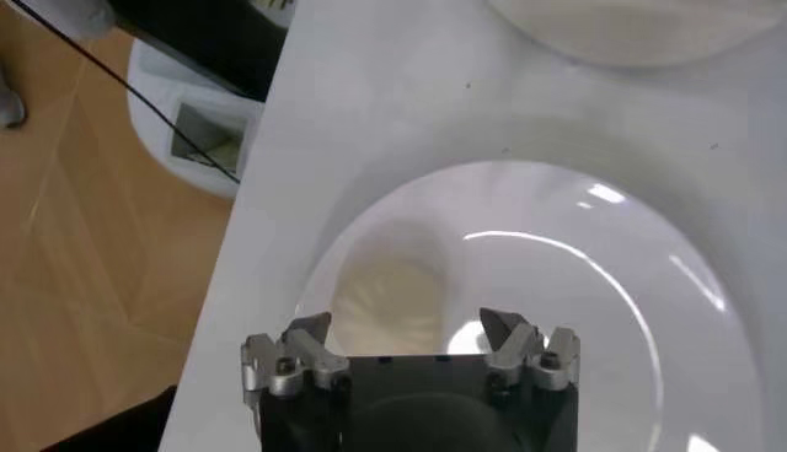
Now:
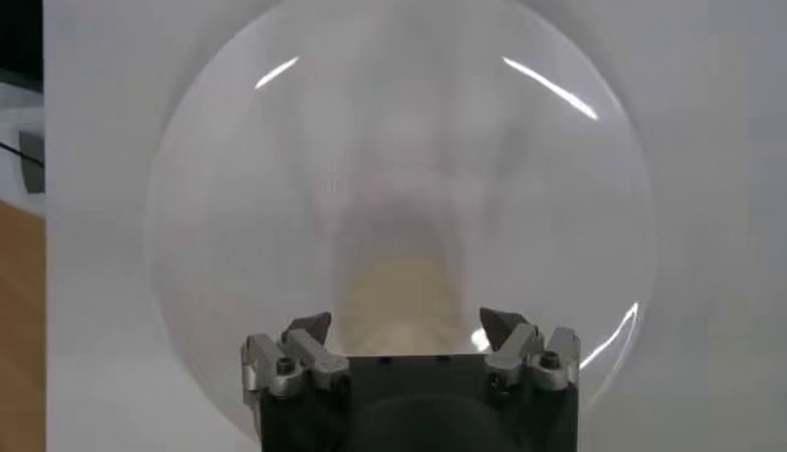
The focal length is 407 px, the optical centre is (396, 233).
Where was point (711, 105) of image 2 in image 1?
out of view
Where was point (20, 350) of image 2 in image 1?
[117, 272]
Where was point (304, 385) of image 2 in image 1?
on the gripper
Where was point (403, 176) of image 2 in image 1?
hidden
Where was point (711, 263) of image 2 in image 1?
out of view
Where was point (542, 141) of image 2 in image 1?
[657, 353]
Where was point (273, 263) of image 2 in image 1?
hidden
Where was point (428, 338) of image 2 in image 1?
out of view
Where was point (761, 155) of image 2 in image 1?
out of view
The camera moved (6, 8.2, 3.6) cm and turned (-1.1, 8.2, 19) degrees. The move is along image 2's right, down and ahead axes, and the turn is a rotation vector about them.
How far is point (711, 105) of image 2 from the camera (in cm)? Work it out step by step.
Same point in image 1: out of view, so can't triangulate
Depth by eye ≈ 28.3 cm
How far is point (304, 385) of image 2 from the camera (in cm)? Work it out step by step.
Same point in image 1: it moves with the camera, so can't triangulate
Depth by eye ≈ 14.4 cm
